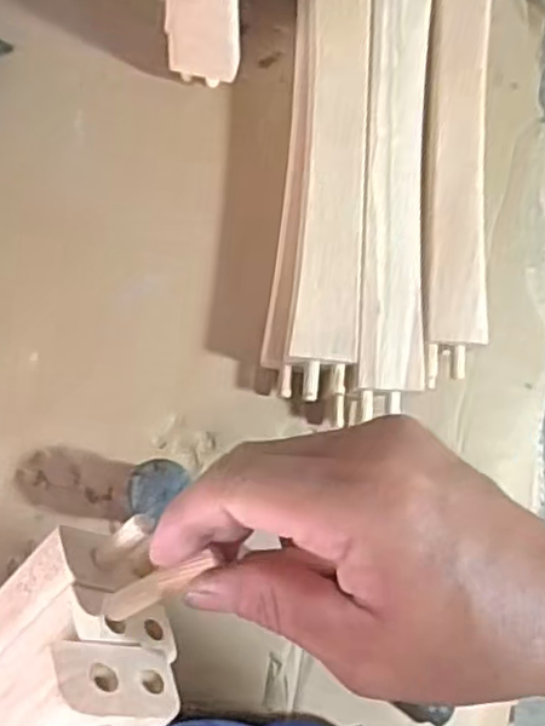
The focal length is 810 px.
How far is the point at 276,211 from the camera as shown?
2.145 ft

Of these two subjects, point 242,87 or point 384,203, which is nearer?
point 384,203

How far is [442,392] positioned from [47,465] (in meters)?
0.309

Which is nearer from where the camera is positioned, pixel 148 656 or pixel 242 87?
pixel 148 656

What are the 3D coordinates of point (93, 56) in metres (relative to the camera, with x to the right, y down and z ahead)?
(-0.140, -0.235, 0.649)

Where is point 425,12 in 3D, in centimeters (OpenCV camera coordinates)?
(10.9, -25.3, 64.0)

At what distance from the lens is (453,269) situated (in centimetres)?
60.2

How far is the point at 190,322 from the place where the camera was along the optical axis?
0.625 meters

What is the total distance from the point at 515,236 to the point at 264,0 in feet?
0.905

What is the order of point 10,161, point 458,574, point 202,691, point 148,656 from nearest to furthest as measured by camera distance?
point 458,574, point 148,656, point 202,691, point 10,161

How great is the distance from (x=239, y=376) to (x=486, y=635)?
0.403 meters

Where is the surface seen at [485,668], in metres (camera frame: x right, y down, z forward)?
(0.062, 0.090, 0.233)

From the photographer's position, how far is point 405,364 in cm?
58.3

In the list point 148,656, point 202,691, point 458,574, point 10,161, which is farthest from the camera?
point 10,161

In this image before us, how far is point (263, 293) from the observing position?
636mm

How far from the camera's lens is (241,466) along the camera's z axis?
0.249m

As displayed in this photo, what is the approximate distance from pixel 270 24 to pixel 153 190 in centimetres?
16.9

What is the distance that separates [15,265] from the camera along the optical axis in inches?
24.14

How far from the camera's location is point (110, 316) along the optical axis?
0.622m

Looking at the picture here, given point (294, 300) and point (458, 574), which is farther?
point (294, 300)

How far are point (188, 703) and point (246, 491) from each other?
1.250 ft

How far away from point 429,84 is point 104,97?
0.242 m

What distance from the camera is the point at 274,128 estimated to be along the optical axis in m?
0.670
